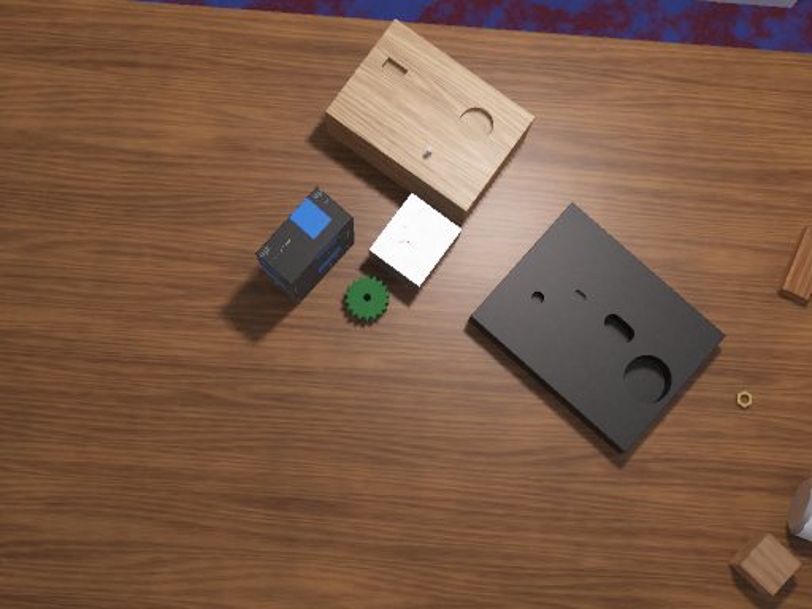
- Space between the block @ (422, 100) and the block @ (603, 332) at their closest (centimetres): 6.1
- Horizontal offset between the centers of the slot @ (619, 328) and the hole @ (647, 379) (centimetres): 5.1
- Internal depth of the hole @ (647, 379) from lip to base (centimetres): 2.7
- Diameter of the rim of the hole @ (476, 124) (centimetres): 3.0
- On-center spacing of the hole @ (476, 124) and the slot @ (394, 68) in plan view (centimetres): 8.5
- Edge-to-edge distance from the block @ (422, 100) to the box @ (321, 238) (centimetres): 6.4
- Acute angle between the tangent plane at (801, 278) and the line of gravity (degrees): 90
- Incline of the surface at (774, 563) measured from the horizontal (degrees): 0
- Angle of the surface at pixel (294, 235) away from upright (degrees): 90
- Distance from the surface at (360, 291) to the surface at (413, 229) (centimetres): 7.3
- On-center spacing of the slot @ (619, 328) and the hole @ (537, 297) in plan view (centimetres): 7.6
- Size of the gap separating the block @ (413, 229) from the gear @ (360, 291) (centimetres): 1.2
